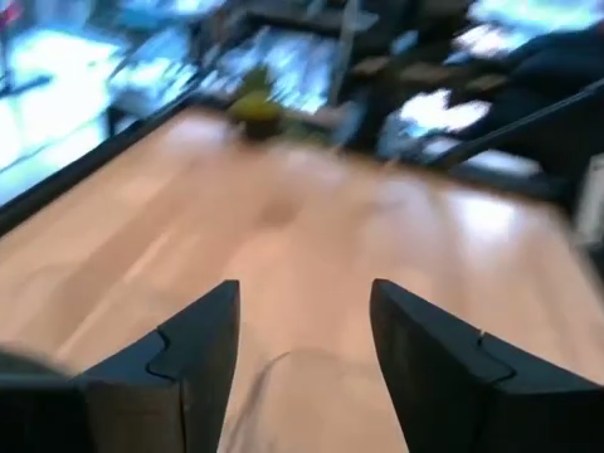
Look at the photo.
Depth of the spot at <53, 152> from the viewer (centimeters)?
230.0 centimeters
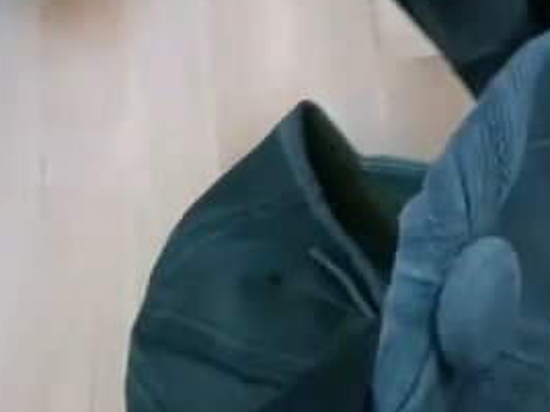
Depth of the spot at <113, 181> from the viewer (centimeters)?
38.3 centimeters
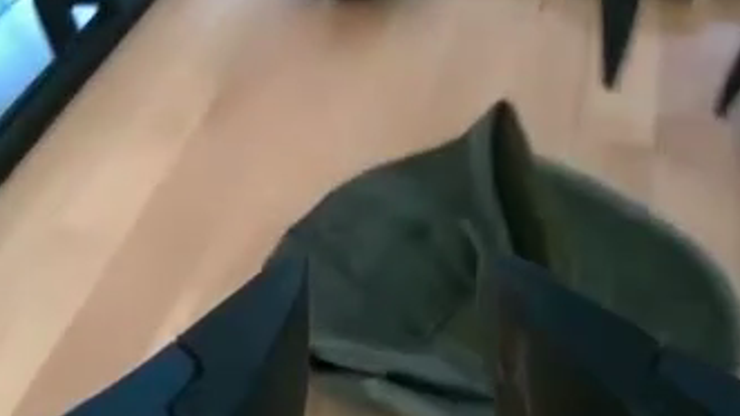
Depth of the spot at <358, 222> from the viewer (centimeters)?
39.5 centimeters
